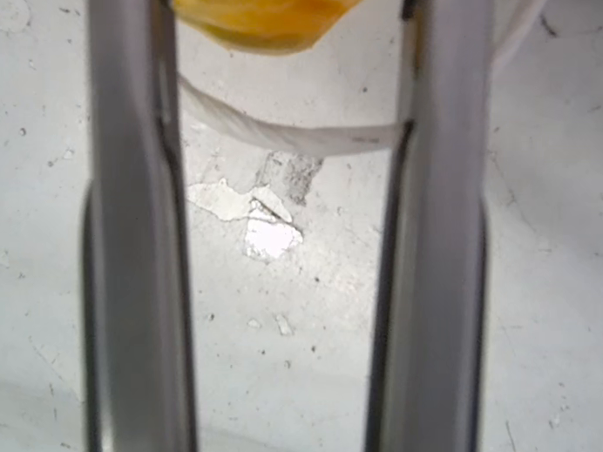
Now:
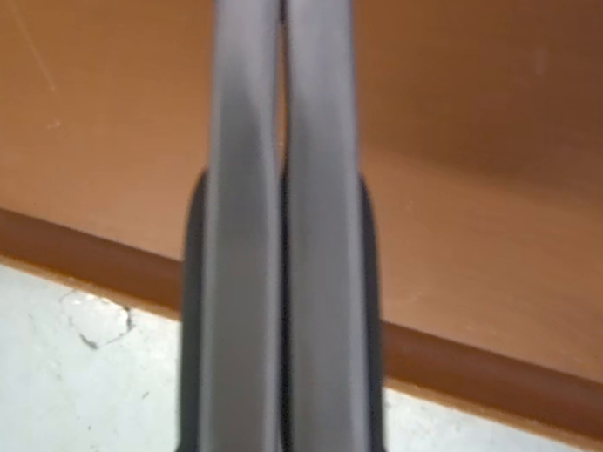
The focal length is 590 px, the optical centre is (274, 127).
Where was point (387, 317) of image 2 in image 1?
out of view
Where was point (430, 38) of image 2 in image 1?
out of view
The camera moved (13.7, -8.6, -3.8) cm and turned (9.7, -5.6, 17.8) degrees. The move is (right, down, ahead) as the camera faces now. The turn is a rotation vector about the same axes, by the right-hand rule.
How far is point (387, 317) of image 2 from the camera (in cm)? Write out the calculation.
Match in image 1: out of view, so can't triangulate
Depth ≈ 15.7 cm
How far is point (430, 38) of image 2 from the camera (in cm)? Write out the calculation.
Match in image 1: out of view, so can't triangulate
Depth ≈ 14.3 cm
